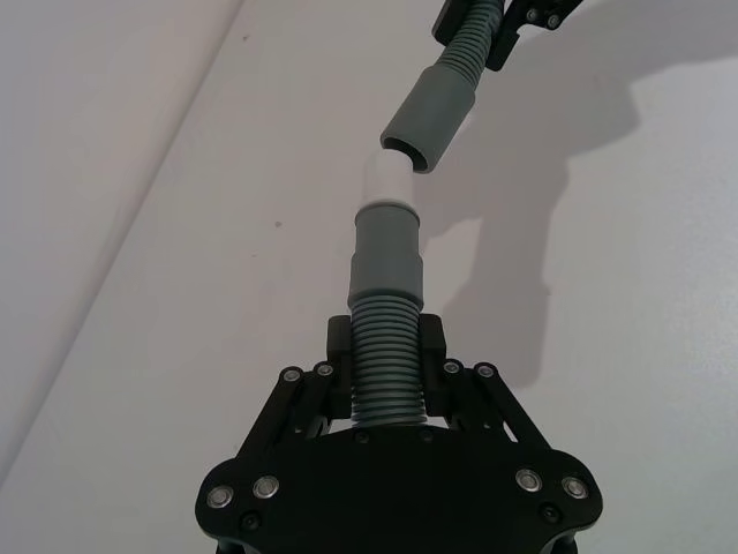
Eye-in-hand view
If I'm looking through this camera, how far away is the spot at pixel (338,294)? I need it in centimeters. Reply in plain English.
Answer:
Looks like 27.4 cm.
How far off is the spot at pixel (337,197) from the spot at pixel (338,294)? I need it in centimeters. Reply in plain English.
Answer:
7.2 cm
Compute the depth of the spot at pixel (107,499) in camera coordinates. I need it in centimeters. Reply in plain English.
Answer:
The spot at pixel (107,499) sits about 26.5 cm away.
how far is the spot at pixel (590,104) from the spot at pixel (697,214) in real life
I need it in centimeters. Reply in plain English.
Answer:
roughly 8.7 cm
